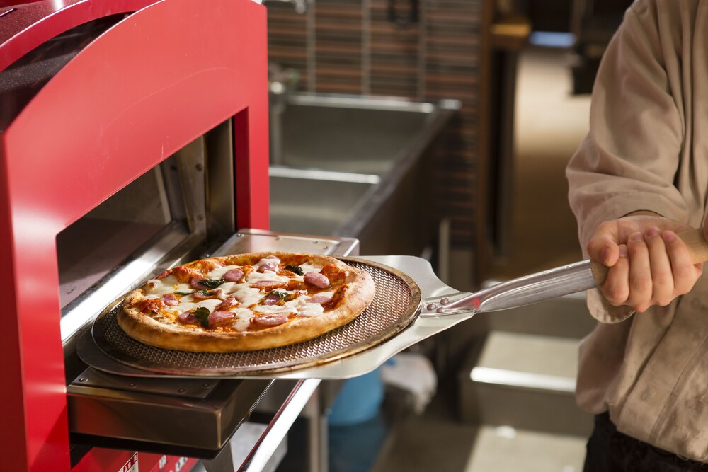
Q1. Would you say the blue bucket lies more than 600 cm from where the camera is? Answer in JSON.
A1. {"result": false}

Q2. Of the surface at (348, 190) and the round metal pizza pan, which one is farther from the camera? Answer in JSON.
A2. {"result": "surface at (348, 190)"}

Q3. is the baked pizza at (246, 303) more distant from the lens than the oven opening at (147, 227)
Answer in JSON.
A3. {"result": false}

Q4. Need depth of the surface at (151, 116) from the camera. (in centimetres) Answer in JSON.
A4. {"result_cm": 128}

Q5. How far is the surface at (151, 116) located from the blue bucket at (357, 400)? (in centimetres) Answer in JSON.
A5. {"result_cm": 139}

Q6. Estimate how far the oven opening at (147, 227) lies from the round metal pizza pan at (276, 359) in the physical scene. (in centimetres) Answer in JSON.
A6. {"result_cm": 38}

